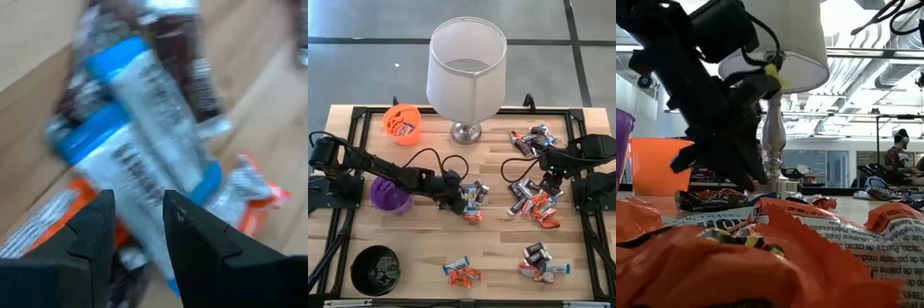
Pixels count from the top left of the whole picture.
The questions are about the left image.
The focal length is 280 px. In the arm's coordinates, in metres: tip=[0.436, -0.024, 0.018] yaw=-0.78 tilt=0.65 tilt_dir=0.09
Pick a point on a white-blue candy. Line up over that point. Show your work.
White-blue candy: pixel (141, 201)
Spot straight below the gripper: (130, 203)
Gap right in the image ≈ 0.005 m
Gap up in the image ≈ 0.001 m
Image right, in the arm's axes = (cos(yaw), sin(yaw)) = (cos(-0.78), sin(-0.78)) = (0.711, -0.703)
Image up, in the arm's axes = (-sin(yaw), cos(yaw)) = (0.703, 0.711)
Move = gap right × image right + gap up × image up = 0.005 × (0.711, -0.703) + 0.001 × (0.703, 0.711) = (0.004, -0.003) m
Target = tip + move = (0.436, -0.024) + (0.004, -0.003) = (0.440, -0.027) m
Length of the move = √(0.004² + (-0.003)²) = 0.005 m
Lined up to begin with (within 0.02 m)? 0.005 < 0.02, so yes
